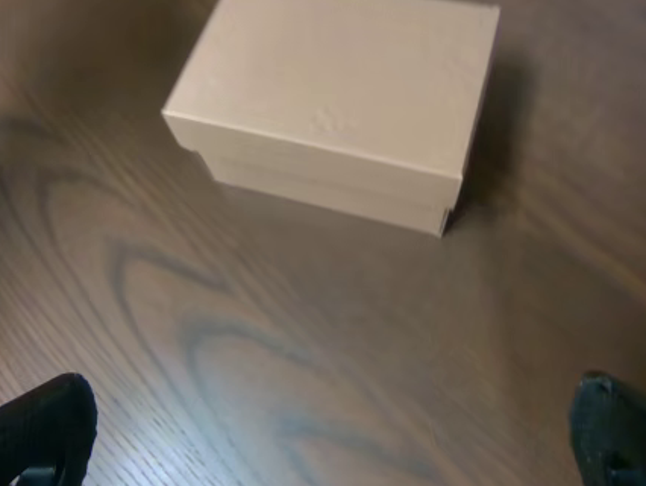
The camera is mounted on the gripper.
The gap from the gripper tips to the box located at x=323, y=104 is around 24.0 cm.
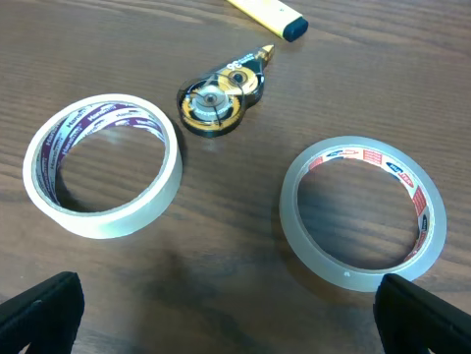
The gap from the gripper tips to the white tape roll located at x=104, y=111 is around 16.2 cm.
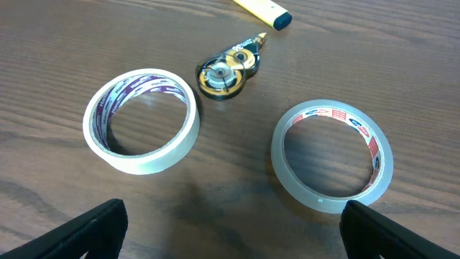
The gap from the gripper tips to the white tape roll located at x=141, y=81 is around 16.3 cm.
